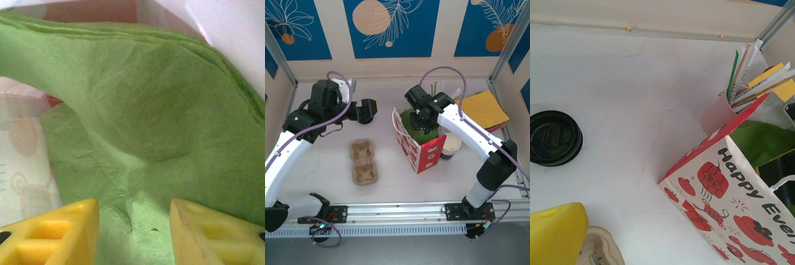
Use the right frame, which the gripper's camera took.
- range to the lone black lid @ (549,137): 14.1 in
- left or right the lone black lid @ (549,137): Left
